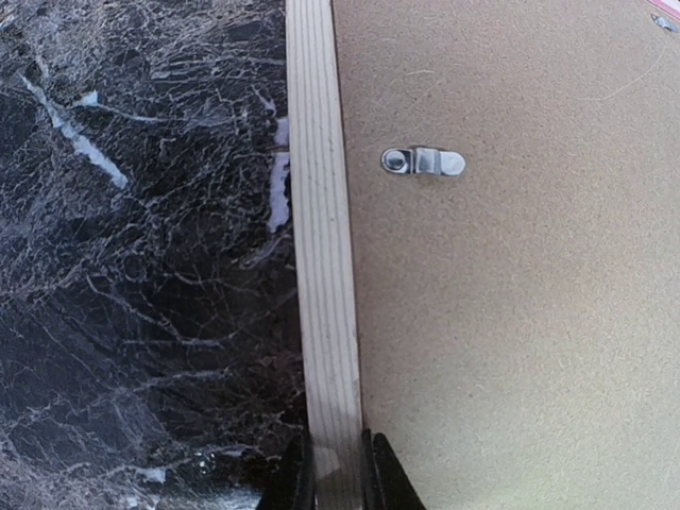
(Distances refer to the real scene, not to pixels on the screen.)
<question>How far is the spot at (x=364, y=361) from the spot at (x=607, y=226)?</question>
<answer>~0.103m</answer>
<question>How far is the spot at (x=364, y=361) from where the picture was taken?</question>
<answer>~0.105m</answer>
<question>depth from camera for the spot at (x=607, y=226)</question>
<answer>~0.109m</answer>
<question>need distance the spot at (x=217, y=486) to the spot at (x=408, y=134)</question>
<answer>~0.134m</answer>
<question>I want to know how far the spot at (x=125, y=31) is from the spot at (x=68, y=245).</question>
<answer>~0.087m</answer>
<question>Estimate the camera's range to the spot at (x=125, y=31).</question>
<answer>~0.110m</answer>
